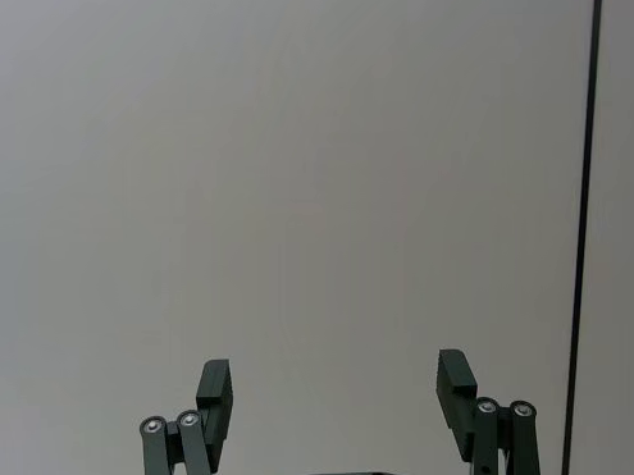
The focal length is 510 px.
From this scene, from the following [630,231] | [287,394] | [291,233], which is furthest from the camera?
[287,394]

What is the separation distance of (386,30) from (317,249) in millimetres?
132

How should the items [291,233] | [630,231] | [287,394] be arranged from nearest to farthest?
[630,231], [291,233], [287,394]

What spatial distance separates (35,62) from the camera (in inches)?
12.92

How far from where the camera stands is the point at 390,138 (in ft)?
0.932

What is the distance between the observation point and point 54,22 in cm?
31.9

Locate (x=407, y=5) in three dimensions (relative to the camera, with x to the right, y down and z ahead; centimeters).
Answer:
(4.9, -12.5, 26.6)

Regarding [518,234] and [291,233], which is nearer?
[518,234]

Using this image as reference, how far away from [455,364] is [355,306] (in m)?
0.157

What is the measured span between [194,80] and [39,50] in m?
0.112

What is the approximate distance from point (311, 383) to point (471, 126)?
18.8 cm

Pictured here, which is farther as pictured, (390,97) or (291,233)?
(291,233)

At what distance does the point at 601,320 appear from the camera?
278mm

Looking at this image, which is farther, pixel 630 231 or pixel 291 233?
pixel 291 233

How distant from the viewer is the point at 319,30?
0.280 m

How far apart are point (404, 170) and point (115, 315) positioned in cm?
22.3

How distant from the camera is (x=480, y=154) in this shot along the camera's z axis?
0.898 feet

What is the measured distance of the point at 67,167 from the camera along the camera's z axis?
0.340 meters

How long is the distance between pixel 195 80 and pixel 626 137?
0.243 metres

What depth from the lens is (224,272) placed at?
0.329 m

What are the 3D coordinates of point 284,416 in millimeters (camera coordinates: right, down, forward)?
(-21, 120, 342)

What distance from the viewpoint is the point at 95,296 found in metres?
0.357

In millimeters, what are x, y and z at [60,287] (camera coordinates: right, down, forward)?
(-183, 36, 363)
